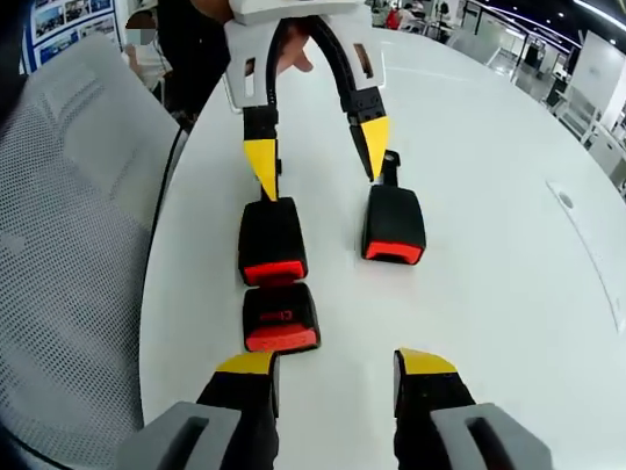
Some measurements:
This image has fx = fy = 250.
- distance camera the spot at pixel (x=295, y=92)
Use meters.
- 0.431 m
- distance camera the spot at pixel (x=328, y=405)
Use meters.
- 0.142 m
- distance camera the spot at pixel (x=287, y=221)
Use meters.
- 0.196 m
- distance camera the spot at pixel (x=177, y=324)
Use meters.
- 0.173 m
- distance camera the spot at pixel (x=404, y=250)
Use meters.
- 0.192 m
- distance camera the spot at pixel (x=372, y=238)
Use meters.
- 0.193 m
